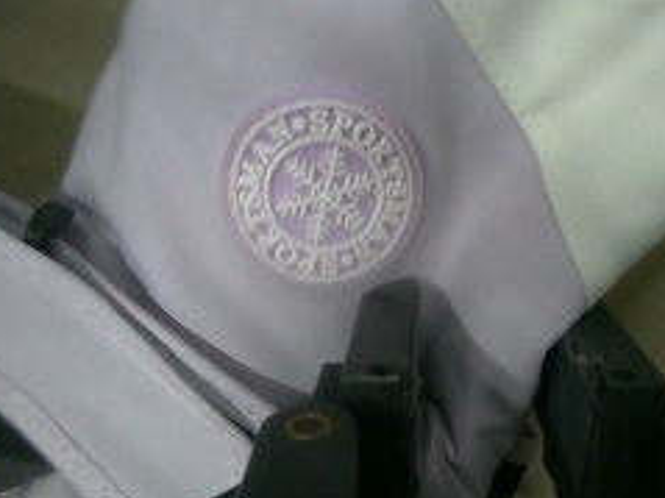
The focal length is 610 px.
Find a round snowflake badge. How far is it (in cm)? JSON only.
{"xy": [321, 159], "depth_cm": 8.5}
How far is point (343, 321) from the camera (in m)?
0.09
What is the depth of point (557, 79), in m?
0.08
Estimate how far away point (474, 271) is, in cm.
8.6
